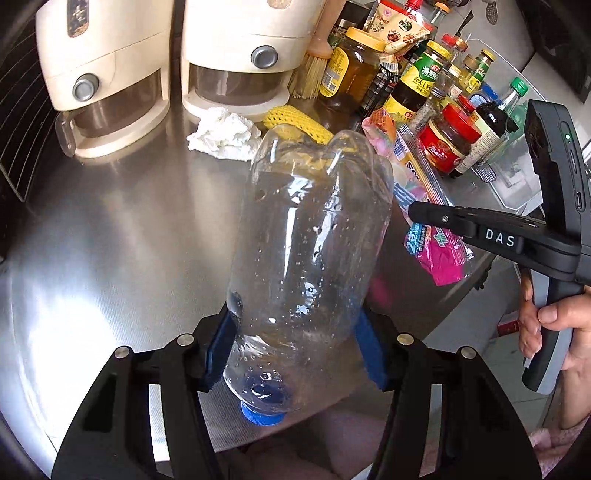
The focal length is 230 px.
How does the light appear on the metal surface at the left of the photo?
It makes a bright, glaring reflection on the shiny metal.
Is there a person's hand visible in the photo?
Yes, a hand is visible at the right side, holding a black and grey device.
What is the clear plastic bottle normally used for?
It is normally used for holding a drink or another liquid.
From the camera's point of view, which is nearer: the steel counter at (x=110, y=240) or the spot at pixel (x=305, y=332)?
the spot at pixel (x=305, y=332)
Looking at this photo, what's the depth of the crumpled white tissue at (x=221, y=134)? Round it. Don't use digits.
nineteen centimetres
